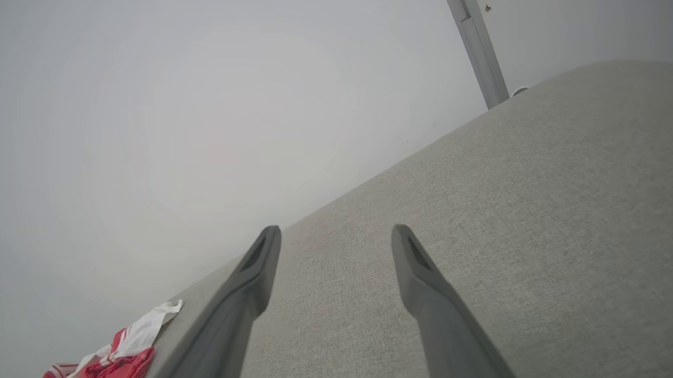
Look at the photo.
estimated depth of the spot at <512, 297> = 18 cm
estimated depth of the spot at <533, 261> = 19 cm
estimated depth of the spot at <264, 13> = 44 cm
